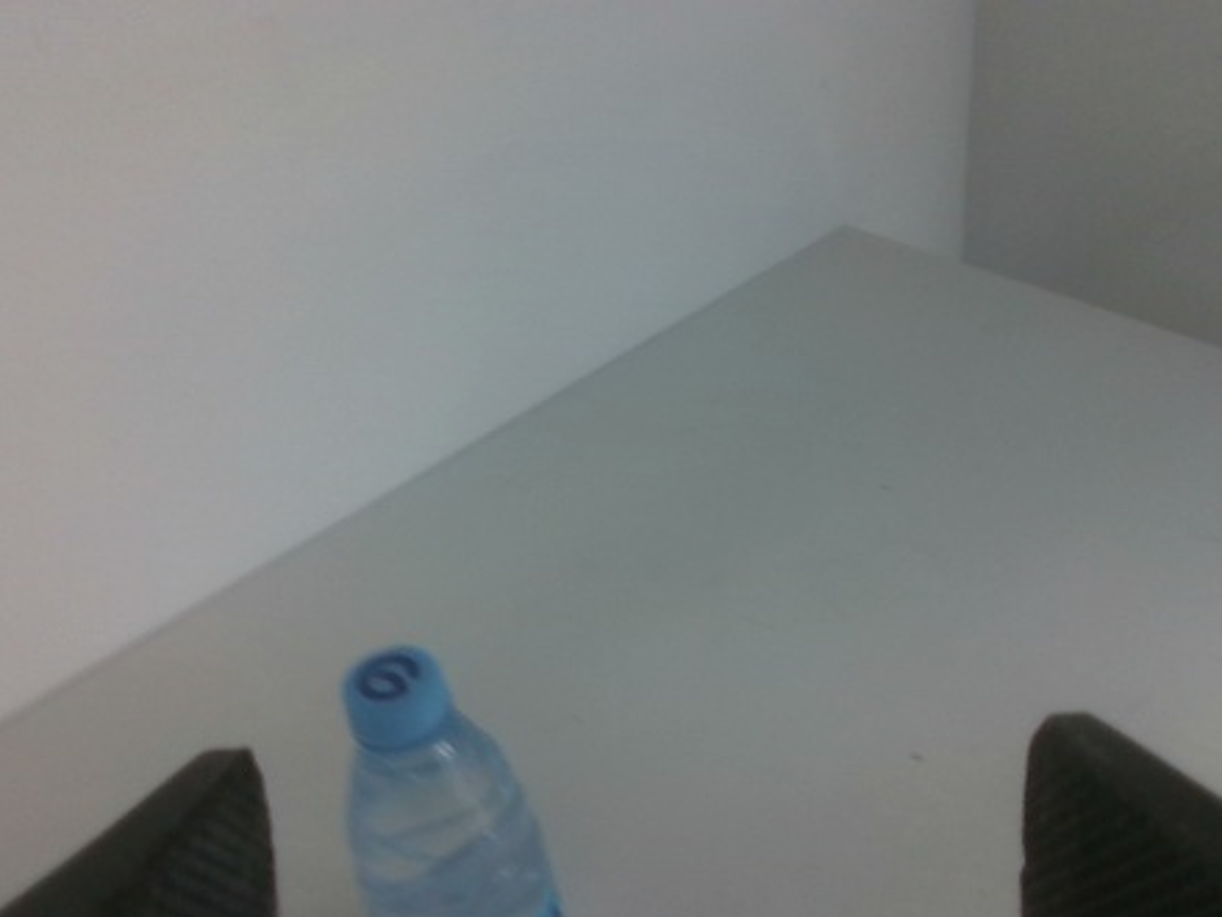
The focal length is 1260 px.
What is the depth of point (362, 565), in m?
0.693
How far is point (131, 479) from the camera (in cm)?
60.8
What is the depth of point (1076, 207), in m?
0.933
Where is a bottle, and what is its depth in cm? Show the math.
Pixel: (445, 835)
Edge pixels: (353, 855), (528, 809)
Size in pixels = √((528 - 353)² + (855 - 809)²) = 181 px
Real size ≈ 5.7 cm
Distance from the camera = focal length × real size / size in pixels = 1260 × 5.7 / 181 = 39.7 cm
